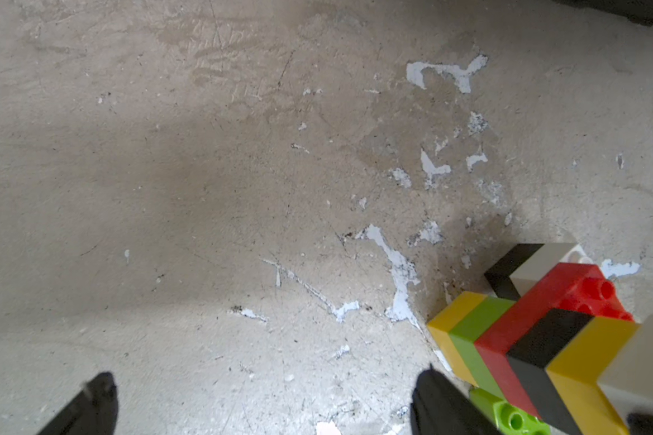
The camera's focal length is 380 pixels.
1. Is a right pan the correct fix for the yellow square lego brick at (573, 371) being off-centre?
yes
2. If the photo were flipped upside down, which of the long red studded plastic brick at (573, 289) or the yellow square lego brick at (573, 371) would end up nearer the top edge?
the yellow square lego brick
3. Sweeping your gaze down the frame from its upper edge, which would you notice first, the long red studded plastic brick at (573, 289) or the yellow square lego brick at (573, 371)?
the long red studded plastic brick
